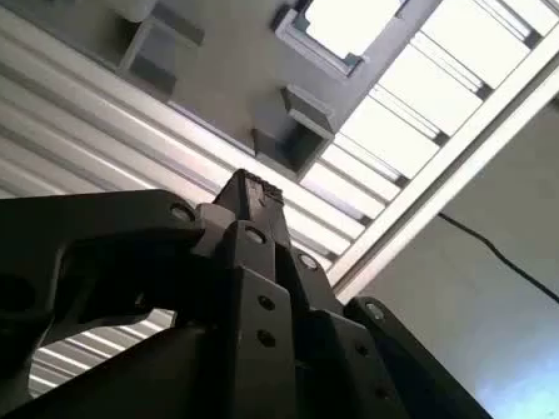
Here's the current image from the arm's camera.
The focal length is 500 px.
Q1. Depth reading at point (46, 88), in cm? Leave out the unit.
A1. 30.7

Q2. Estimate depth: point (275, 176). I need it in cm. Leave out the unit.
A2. 35.7

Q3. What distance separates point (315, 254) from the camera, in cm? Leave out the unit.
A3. 39.7

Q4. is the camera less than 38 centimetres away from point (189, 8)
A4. Yes.

